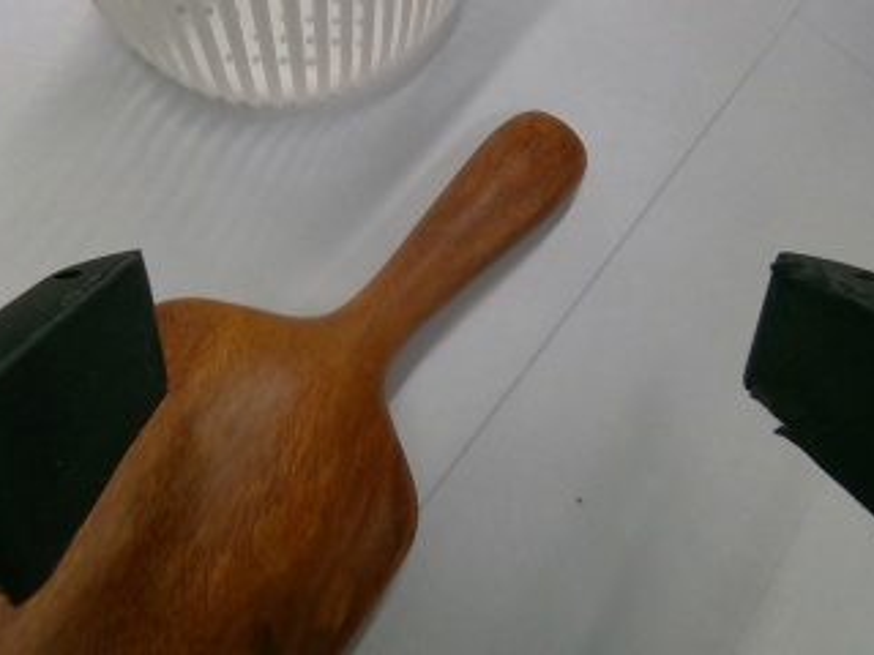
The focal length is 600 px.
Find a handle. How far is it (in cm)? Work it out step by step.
Position in the image: (520, 176)
Edges: (433, 206), (491, 264)
Size in pixels = sqrt((491 - 433)^2 + (264 - 206)^2) = 82 px
True size: about 2.2 cm
Depth = focal length * true size / size in pixels = 600 * 2.2 / 82 = 16.1 cm
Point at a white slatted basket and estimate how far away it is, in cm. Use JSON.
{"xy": [255, 50], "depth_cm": 15.8}
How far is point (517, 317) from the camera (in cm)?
17.8
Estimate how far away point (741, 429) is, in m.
0.179
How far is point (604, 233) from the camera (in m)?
0.189
